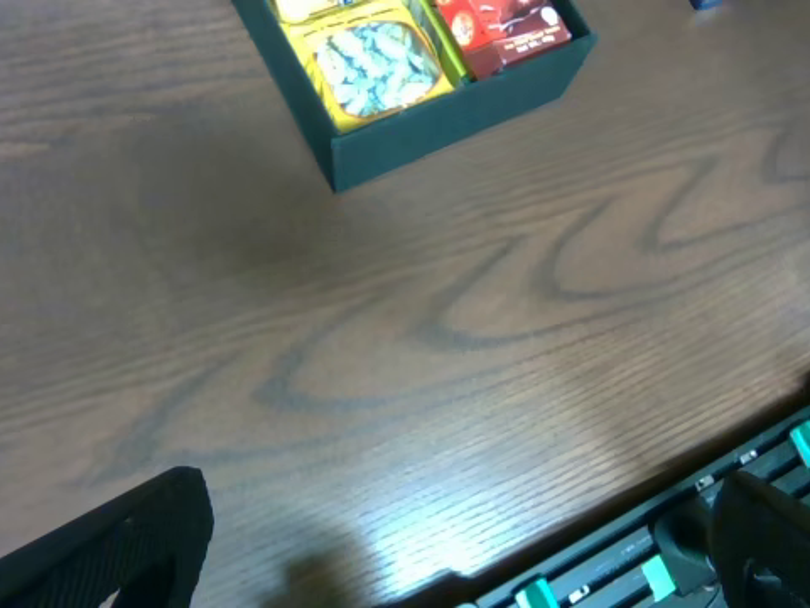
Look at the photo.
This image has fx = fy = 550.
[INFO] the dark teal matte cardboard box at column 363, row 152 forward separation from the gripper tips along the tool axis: 29.7 cm
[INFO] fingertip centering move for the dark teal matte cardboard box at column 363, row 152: left by 6.1 cm; up by 0.4 cm
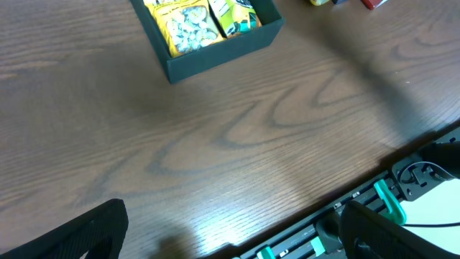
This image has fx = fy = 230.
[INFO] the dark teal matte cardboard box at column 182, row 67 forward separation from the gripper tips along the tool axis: 29.3 cm
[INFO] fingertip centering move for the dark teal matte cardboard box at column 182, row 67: left by 7.4 cm; up by 0.1 cm
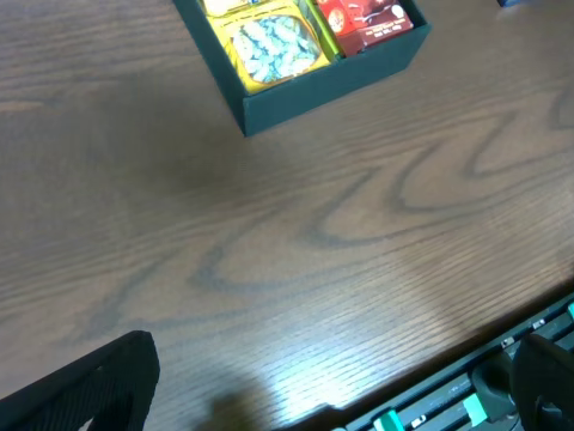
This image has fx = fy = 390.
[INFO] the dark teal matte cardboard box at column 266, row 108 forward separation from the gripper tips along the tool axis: 29.7 cm
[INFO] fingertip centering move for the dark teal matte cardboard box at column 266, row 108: left by 6.1 cm; up by 0.4 cm
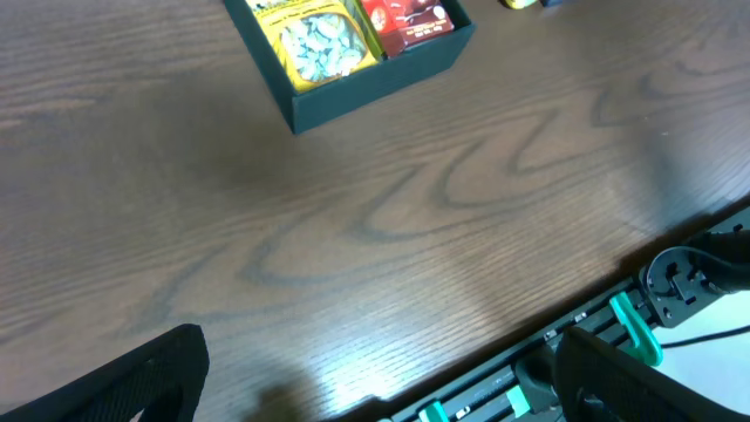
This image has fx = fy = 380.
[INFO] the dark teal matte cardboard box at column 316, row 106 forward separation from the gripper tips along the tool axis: 30.1 cm
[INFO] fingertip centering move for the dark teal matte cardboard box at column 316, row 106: left by 5.8 cm; up by 0.3 cm
